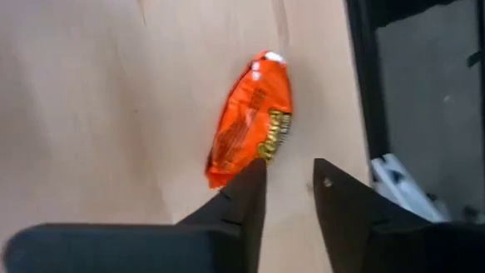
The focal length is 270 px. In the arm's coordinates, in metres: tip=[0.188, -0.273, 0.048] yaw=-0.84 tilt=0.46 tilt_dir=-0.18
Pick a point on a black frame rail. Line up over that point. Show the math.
Black frame rail: pixel (360, 65)
Going straight down, the gripper lands at: (251, 151)
Error right in the picture ≈ 0.076 m
Error up in the picture ≈ 0.054 m
Picture right, in the arm's axes = (cos(yaw), sin(yaw)) = (cos(-0.84), sin(-0.84)) = (0.667, -0.745)
Picture up, in the arm's axes = (-sin(yaw), cos(yaw)) = (0.745, 0.667)
Move = error right · picture right + error up · picture up = 0.076 · (0.667, -0.745) + 0.054 · (0.745, 0.667) = (0.091, -0.021) m
Goal = tip + move = (0.188, -0.273) + (0.091, -0.021) = (0.279, -0.294) m
Distance to move = √(0.091² + (-0.021)²) = 0.093 m
Lined up before moving (within 0.02 m)? 0.093 ≥ 0.02, so no
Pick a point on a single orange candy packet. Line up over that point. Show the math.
Single orange candy packet: pixel (252, 119)
Going straight down, the gripper lands at: (251, 151)
Error right in the picture ≈ -0.005 m
Error up in the picture ≈ 0.020 m
Picture right, in the arm's axes = (cos(yaw), sin(yaw)) = (cos(-0.84), sin(-0.84)) = (0.667, -0.745)
Picture up, in the arm's axes = (-sin(yaw), cos(yaw)) = (0.745, 0.667)
Move = error right · picture right + error up · picture up = -0.005 · (0.667, -0.745) + 0.020 · (0.745, 0.667) = (0.012, 0.017) m
Goal = tip + move = (0.188, -0.273) + (0.012, 0.017) = (0.200, -0.256) m
Distance to move = √(0.012² + 0.017²) = 0.021 m
Lined up before moving (within 0.02 m)? 0.021 ≥ 0.02, so no
